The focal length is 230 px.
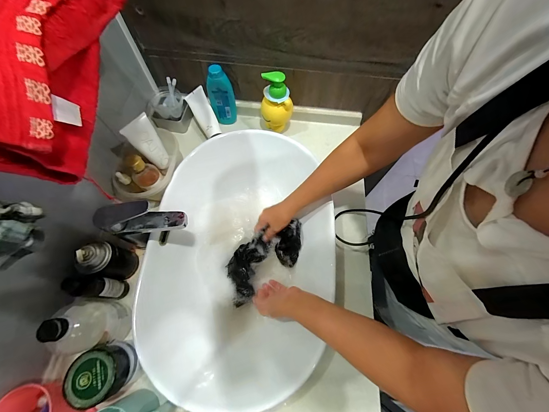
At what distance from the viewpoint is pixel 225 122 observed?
27.02 inches

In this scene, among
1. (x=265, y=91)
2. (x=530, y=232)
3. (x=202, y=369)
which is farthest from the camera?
(x=265, y=91)

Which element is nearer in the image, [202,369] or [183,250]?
[202,369]

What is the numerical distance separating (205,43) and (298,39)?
0.21 metres

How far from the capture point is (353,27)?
1.555 feet

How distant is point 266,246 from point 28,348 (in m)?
0.45

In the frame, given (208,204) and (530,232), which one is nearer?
(530,232)

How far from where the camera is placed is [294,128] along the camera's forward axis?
692 mm

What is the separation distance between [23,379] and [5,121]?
422mm

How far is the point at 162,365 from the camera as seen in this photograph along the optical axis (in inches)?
16.65

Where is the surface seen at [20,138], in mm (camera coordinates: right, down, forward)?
(-233, -61, 213)

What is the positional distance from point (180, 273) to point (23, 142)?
1.283 ft

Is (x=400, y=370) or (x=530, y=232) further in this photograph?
(x=400, y=370)

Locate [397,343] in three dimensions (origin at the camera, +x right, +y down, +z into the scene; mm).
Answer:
(160, 178, 302)

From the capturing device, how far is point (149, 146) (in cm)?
51.5

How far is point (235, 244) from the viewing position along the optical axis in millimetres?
616

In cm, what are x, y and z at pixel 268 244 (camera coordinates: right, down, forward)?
(-1.5, 10.0, 59.7)

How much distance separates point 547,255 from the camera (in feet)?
0.54

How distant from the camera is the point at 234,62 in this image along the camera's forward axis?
0.57 meters

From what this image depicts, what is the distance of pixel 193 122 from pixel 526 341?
74.6 cm

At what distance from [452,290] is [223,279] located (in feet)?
1.50

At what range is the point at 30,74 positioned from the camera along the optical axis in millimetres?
225

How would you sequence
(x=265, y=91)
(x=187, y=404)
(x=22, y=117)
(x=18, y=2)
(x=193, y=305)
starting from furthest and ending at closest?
1. (x=265, y=91)
2. (x=193, y=305)
3. (x=187, y=404)
4. (x=18, y=2)
5. (x=22, y=117)
